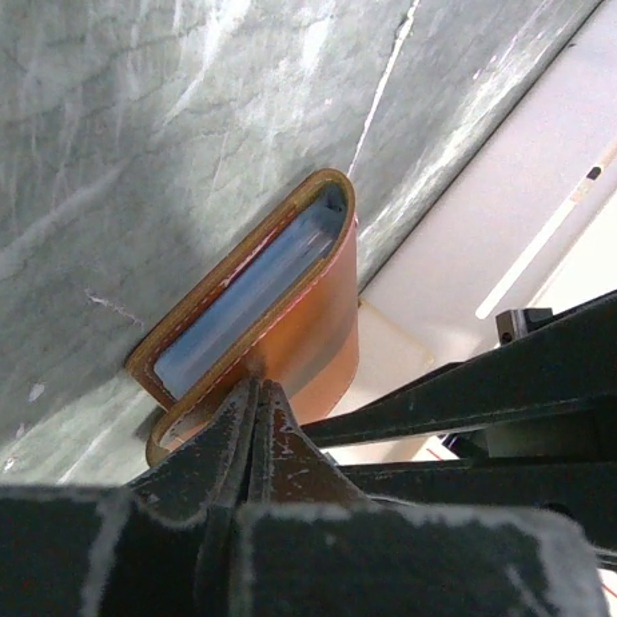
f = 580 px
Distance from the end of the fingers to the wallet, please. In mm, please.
21
